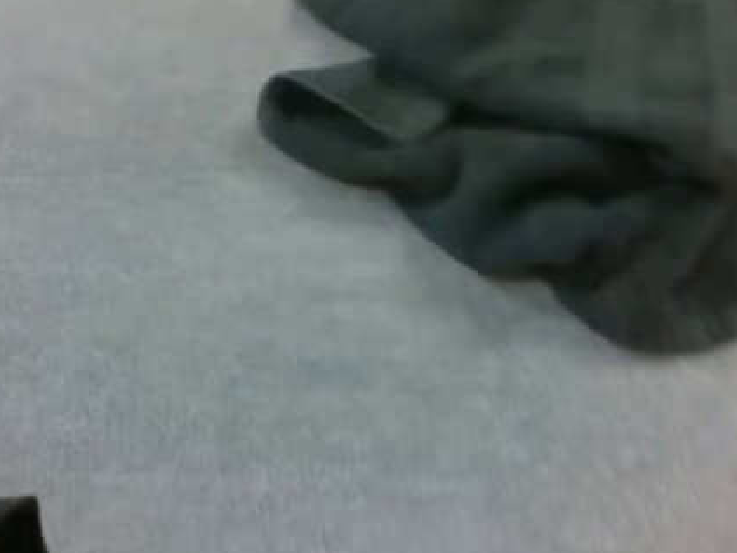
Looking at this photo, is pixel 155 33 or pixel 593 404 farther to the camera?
pixel 155 33

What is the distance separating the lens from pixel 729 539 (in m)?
0.392

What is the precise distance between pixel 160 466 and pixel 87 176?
0.177 meters

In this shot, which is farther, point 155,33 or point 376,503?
point 155,33

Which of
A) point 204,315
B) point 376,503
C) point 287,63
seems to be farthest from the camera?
point 287,63

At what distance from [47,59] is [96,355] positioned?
0.205 meters

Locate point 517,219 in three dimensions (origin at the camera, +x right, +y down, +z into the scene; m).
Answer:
(0.065, -0.025, 0.463)

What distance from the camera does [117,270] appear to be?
520 mm

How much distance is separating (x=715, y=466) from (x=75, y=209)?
13.16 inches

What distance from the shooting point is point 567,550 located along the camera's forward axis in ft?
1.318

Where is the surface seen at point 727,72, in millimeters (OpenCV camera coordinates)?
(161, -91, 481)

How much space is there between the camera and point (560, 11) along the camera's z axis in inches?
20.55

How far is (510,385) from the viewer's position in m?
0.444

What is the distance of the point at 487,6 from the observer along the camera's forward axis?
530mm

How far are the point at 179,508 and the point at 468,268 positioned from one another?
0.165m

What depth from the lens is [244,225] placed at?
51.9 cm

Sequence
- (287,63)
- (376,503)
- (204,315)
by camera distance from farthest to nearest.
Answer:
(287,63), (204,315), (376,503)

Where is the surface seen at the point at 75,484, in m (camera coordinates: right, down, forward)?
(-0.128, 0.091, 0.460)

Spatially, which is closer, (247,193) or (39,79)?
(247,193)

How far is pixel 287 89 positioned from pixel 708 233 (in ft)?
0.712

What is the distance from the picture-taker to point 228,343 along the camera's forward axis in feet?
1.587

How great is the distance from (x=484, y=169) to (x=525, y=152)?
0.78 inches

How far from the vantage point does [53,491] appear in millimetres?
461
